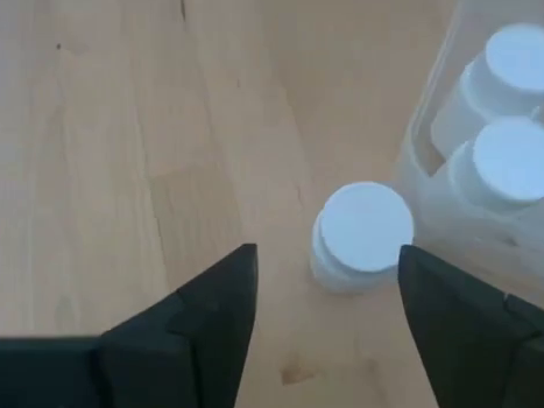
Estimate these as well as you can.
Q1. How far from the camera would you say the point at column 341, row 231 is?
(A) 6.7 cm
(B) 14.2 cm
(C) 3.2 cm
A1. (B)

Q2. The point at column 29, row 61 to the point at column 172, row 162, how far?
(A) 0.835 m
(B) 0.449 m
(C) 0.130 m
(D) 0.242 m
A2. (C)

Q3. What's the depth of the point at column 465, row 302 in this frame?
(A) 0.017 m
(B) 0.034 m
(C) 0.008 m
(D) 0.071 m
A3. (D)

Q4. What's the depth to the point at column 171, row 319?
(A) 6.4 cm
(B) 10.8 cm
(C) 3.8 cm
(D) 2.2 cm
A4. (A)

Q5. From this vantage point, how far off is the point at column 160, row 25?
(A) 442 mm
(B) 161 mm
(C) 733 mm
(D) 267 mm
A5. (D)

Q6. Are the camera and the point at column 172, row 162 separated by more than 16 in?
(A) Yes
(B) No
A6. (B)

